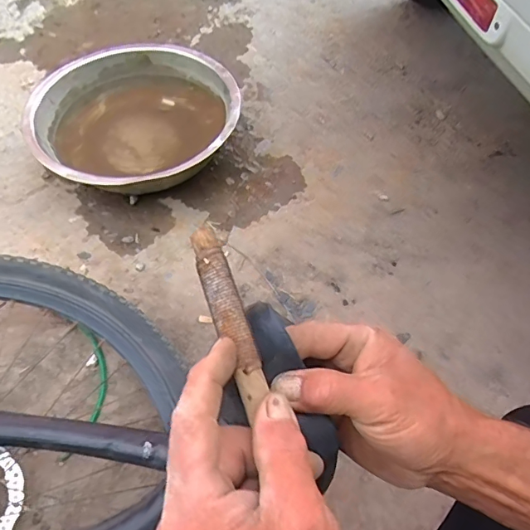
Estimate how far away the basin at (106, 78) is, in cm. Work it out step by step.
Endpoints: (22, 118), (239, 118)
Actual span ≈ 41.6 cm
Span in pixels = 239 − 22 = 217 px
Focal length ≈ 470 px
Depth = focal length × actual span / span in pixels = 470 × 41.6 / 217 = 90.1 cm
